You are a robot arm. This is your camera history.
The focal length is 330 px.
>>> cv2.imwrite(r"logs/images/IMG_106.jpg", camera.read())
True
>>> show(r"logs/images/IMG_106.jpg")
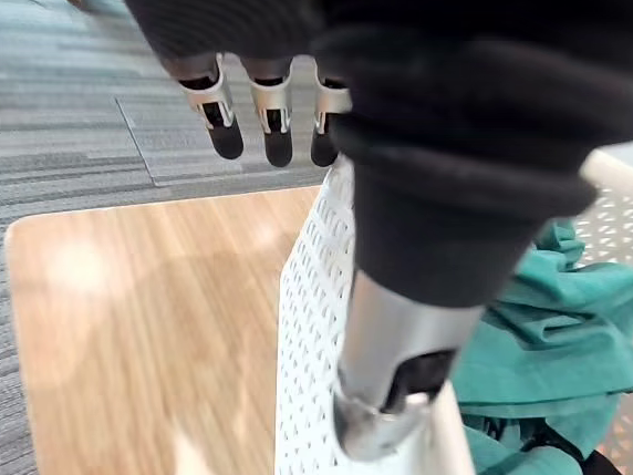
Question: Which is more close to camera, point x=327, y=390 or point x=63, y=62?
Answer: Point x=327, y=390 is closer to the camera.

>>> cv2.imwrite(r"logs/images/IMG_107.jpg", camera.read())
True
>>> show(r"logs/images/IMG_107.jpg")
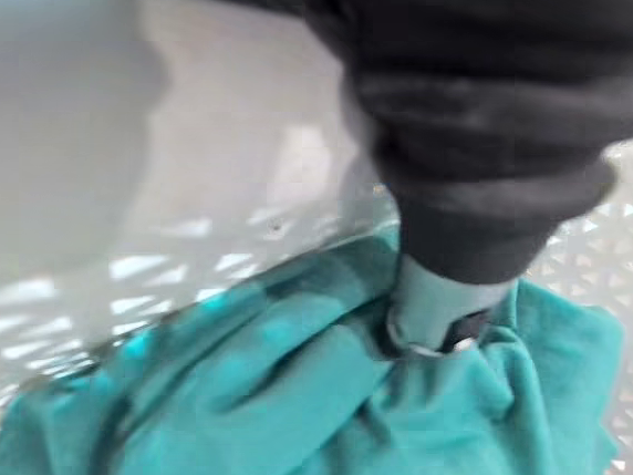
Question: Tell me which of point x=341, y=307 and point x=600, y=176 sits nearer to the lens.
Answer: Should be point x=600, y=176.

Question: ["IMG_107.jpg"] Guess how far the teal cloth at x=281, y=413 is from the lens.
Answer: Approximately 3.1 in.

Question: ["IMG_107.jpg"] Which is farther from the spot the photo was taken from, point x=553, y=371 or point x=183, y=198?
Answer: The more distant is point x=553, y=371.

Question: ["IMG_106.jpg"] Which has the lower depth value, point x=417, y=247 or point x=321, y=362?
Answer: Should be point x=417, y=247.

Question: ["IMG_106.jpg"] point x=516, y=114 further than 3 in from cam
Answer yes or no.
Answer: no

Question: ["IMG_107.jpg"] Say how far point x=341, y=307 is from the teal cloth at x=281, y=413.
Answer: They're about 1.2 in apart.

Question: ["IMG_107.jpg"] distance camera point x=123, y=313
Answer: Estimated at 3.1 in.

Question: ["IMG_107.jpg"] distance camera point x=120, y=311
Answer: The camera is 3.0 in from point x=120, y=311.

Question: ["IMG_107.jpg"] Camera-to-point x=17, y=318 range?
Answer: Close to 2.5 in.

